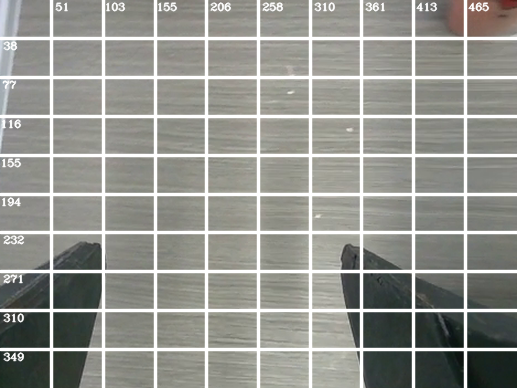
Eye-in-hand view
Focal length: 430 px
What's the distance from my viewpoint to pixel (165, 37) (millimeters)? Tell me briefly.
Close to 363 millimeters.
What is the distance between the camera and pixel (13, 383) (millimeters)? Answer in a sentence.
That's 84 millimeters.
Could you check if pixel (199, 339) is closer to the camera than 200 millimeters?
No.
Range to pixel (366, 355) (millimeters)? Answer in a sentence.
Pixel (366, 355) sits about 127 millimeters away.
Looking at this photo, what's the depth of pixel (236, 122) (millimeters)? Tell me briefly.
About 351 millimeters from the camera.
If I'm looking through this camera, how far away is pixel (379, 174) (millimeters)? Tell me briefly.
341 millimeters.
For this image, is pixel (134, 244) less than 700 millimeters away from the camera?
Yes.
